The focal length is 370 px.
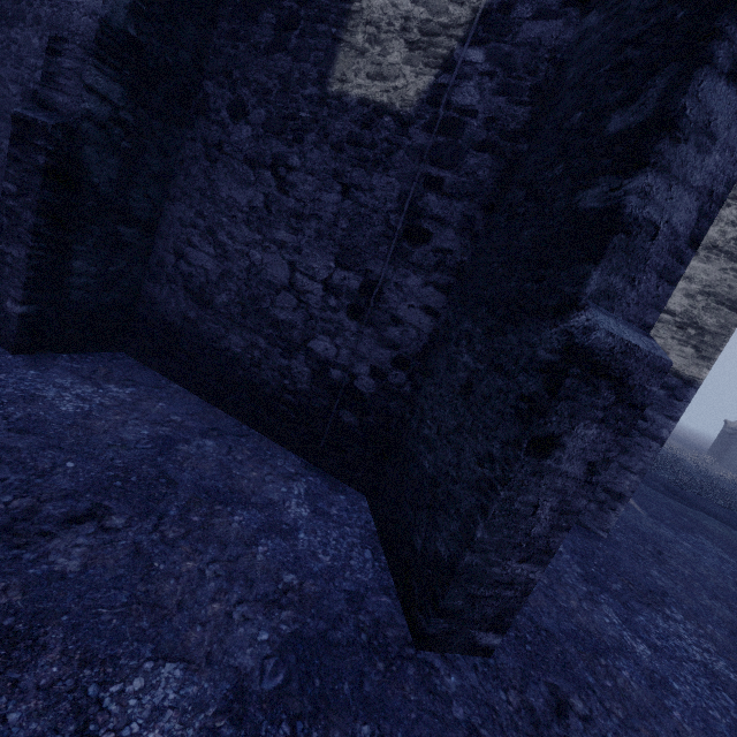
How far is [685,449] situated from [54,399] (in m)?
37.6

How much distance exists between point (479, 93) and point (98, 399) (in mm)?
4633

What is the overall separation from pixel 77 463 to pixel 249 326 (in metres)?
2.08

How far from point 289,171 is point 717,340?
5730 millimetres

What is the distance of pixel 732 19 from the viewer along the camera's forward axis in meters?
1.75

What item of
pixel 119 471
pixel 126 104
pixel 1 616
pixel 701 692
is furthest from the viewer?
pixel 126 104

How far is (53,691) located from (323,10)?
5.49m

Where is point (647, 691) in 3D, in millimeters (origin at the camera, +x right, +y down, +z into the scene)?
(2168, 2508, 2861)

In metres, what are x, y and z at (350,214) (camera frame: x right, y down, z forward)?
(-0.18, -1.57, 3.77)

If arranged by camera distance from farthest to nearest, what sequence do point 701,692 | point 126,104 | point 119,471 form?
point 126,104 > point 701,692 > point 119,471

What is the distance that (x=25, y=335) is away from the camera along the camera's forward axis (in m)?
3.87

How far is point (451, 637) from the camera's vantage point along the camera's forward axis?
7.97 ft

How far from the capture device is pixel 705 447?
4469cm

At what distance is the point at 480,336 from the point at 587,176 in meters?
1.21

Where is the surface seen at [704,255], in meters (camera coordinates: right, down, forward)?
(4.34, -1.47, 4.77)

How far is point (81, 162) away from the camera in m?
3.65

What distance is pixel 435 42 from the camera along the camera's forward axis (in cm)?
339

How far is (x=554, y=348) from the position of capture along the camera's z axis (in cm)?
212

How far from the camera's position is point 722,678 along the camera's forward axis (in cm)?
338

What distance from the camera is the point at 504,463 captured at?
219 centimetres

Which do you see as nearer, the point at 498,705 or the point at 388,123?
the point at 498,705

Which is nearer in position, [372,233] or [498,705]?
[498,705]

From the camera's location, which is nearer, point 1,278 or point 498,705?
point 498,705
